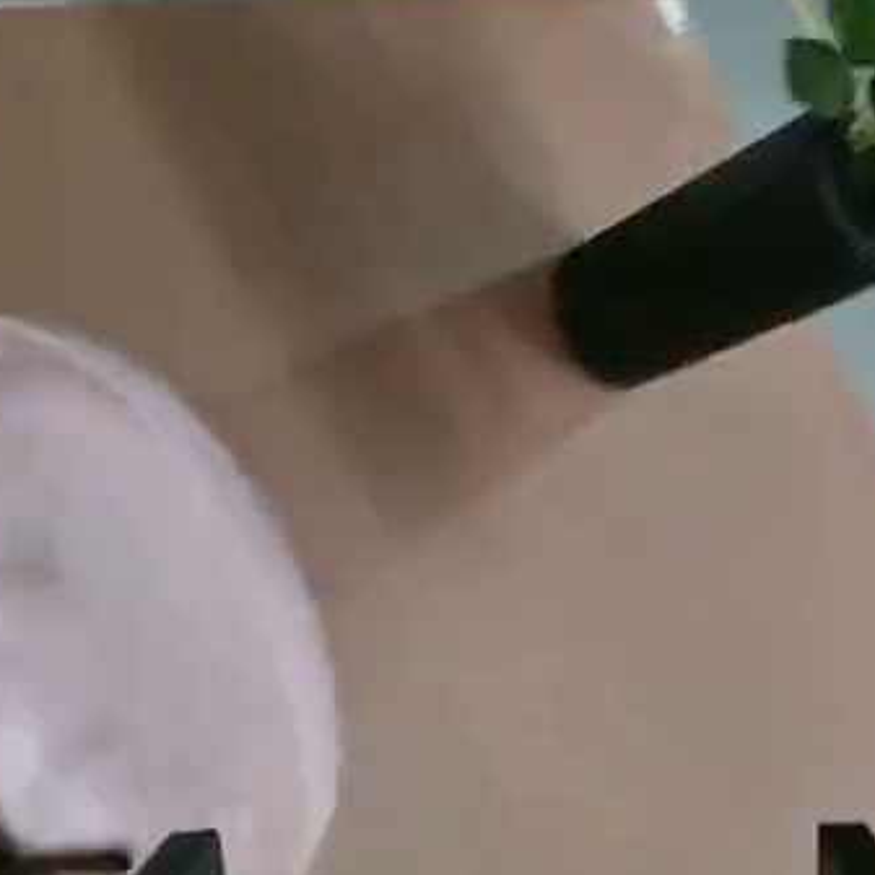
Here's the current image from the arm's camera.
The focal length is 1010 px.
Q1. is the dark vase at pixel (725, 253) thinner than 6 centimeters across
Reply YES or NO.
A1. NO.

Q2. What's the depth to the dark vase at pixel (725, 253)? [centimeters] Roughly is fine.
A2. 52 centimeters, roughly.

